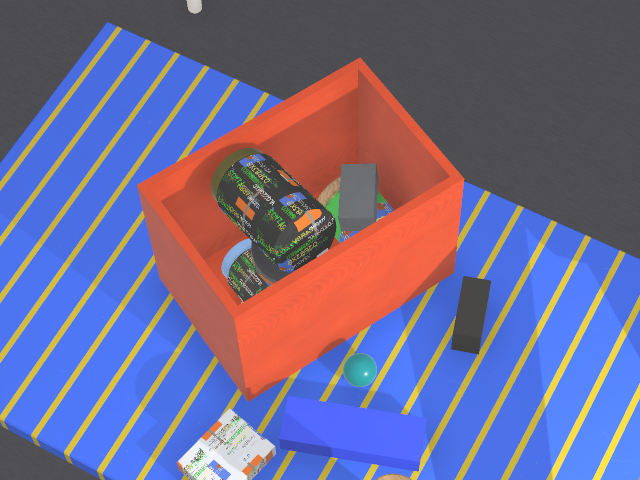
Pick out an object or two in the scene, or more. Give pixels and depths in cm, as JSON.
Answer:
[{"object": "jar", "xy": [272, 209], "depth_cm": 167.5}]

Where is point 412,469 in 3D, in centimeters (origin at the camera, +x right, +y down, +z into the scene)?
(10.5, 26.2, 176.6)

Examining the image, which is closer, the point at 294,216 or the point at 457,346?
the point at 294,216

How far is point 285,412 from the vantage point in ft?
5.822

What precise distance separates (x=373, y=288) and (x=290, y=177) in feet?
0.554

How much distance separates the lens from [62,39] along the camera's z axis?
3009 millimetres

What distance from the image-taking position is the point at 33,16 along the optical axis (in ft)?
9.969

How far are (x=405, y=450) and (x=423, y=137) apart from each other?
35.3cm

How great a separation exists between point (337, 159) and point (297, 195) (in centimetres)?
24.1

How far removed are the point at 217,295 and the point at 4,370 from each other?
35.1 cm

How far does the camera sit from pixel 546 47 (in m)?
2.971

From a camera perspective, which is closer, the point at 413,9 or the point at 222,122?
the point at 222,122

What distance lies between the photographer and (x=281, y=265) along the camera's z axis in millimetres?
1683

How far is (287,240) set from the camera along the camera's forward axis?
1662mm

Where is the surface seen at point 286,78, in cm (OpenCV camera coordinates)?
(-6.4, -30.8, 295.1)

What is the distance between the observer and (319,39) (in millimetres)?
2994

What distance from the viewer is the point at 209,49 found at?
2.989m

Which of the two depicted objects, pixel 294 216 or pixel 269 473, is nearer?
pixel 294 216
